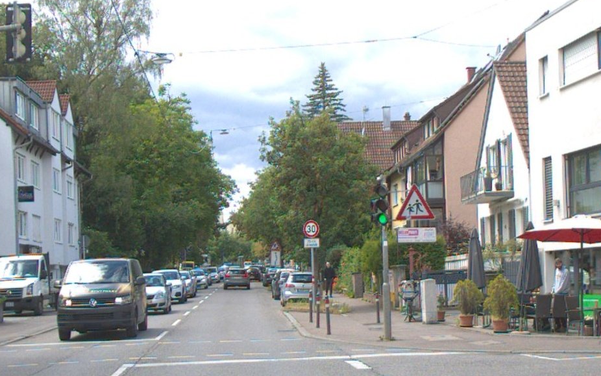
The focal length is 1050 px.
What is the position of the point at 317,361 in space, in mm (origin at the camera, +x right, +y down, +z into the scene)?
(297, 2864, 18042)

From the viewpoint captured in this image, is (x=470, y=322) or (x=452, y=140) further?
(x=452, y=140)

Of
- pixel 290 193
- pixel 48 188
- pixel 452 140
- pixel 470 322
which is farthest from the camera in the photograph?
pixel 48 188

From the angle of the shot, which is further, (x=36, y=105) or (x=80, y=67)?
(x=80, y=67)

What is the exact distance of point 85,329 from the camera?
82.5 feet

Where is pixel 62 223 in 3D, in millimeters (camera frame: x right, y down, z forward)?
(-13222, 1866, 58277)

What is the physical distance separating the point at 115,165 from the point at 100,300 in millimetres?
46914

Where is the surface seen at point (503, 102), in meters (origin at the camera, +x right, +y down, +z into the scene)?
(8.03, -3.18, 41.58)

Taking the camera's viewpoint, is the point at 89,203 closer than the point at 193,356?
No

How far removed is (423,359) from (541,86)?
47.1 feet

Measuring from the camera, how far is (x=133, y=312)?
82.9 feet

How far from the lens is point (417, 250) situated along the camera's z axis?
39585 mm

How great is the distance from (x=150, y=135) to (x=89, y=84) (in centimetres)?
580

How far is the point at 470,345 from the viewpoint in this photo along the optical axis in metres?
20.4

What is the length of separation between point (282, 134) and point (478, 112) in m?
16.2

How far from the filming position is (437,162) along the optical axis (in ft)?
177

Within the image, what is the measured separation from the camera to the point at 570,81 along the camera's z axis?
28.5 m

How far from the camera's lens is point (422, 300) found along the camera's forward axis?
28831 millimetres

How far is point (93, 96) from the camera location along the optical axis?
234ft

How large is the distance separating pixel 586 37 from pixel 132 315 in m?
13.3

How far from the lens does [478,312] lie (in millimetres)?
28598

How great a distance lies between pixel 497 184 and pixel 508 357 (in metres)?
25.4

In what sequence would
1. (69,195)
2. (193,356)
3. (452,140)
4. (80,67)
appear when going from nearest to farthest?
(193,356)
(452,140)
(69,195)
(80,67)
